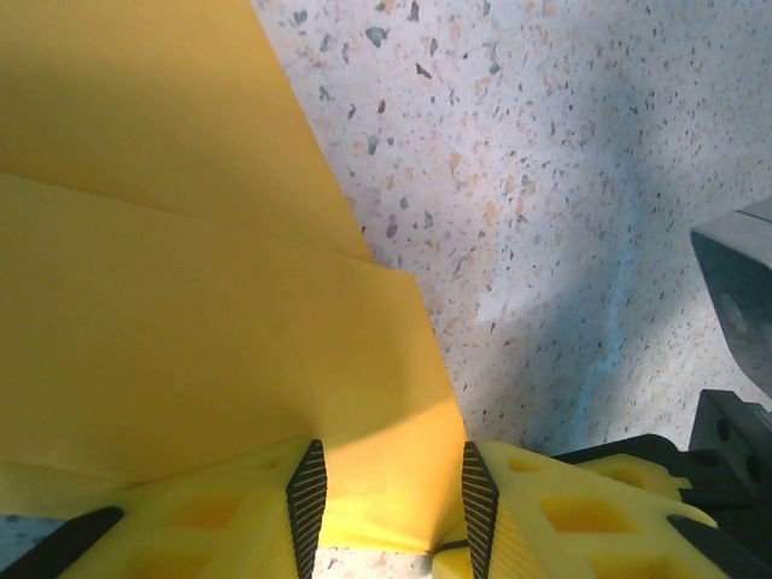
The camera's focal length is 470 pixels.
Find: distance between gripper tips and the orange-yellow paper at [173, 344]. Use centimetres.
4.8 cm
